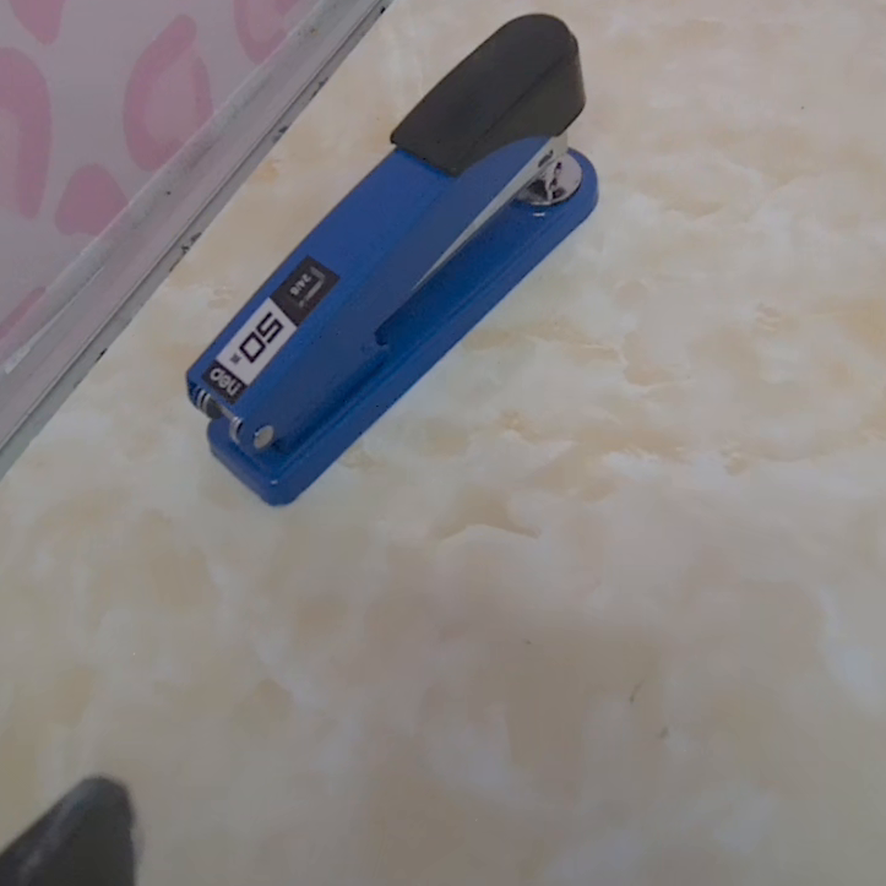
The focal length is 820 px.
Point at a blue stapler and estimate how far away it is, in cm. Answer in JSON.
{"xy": [386, 275], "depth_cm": 21.6}
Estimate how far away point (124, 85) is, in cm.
34.2
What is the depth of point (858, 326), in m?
0.249
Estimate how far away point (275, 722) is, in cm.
18.8
